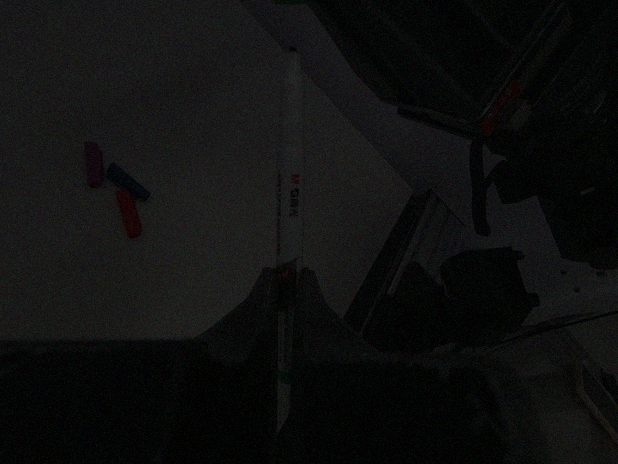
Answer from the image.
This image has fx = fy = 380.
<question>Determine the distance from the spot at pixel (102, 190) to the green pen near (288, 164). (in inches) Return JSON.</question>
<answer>{"result_in": 10.2}</answer>
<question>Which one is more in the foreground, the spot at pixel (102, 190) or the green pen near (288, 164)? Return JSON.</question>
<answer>{"result": "green pen near (288, 164)"}</answer>
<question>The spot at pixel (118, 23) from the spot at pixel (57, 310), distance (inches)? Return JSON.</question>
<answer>{"result_in": 13.1}</answer>
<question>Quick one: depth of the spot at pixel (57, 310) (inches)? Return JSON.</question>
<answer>{"result_in": 10.2}</answer>
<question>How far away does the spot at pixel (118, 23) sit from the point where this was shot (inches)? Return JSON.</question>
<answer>{"result_in": 16.5}</answer>
